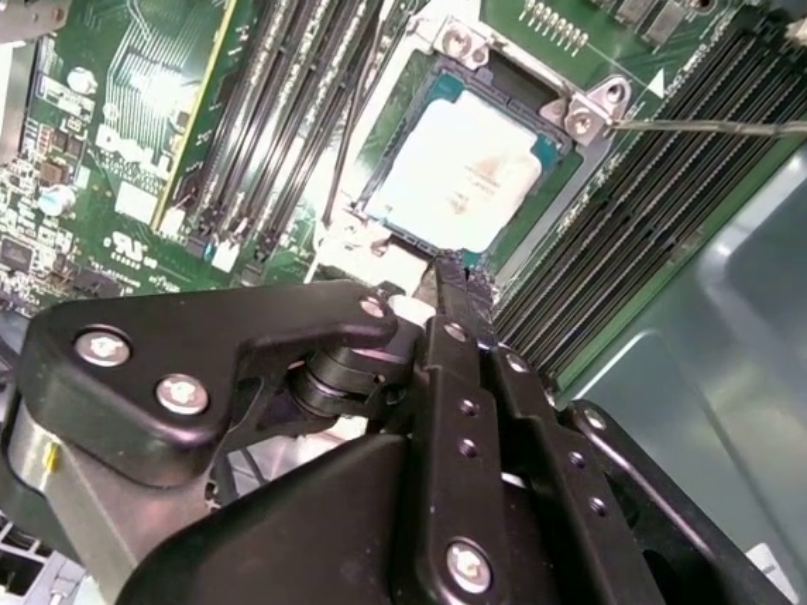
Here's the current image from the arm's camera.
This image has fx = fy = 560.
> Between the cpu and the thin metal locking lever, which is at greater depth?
The cpu
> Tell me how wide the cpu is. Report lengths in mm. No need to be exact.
Roughly 44 millimeters
